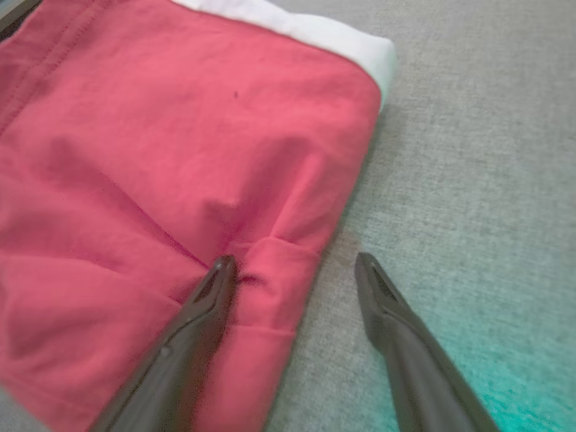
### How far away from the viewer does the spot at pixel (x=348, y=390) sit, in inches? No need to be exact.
3 inches.

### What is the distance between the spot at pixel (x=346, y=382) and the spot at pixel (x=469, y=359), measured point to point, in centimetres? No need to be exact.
3 centimetres.

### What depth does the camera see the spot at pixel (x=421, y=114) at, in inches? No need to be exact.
5 inches.

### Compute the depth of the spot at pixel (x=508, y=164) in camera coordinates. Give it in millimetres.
100 millimetres.

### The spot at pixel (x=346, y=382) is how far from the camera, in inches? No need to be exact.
3 inches.

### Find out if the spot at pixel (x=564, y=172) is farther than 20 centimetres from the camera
No.

